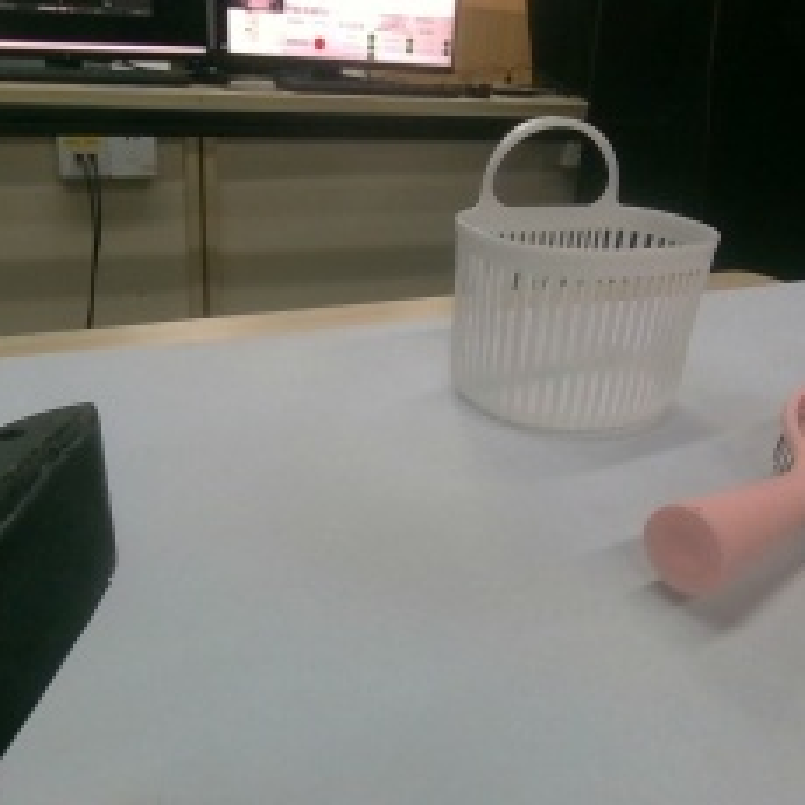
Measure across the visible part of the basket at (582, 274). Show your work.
Actual size ≈ 12.0 cm
Edge pixels: (456, 247), (696, 312)
Size in pixels = √((696 − 456)² + (312 − 247)²) = 249 px
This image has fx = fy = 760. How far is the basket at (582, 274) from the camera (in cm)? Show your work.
Depth = focal length × actual size / size in pixels = 760 × 12.0 / 249 = 36.6 cm
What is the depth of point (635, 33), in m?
1.375
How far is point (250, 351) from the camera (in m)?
0.440
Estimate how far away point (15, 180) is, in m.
1.314
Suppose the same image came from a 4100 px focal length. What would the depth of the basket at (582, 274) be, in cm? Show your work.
Depth = focal length × actual size / size in pixels = 4100 × 12.0 / 249 = 197.6 cm
